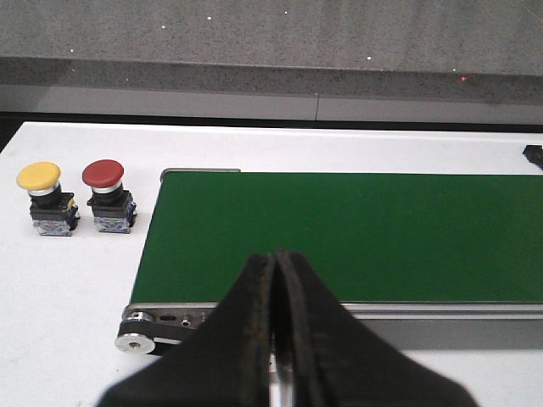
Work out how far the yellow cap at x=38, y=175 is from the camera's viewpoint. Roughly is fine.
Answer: 0.40 m
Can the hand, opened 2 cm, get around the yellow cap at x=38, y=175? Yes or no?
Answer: No
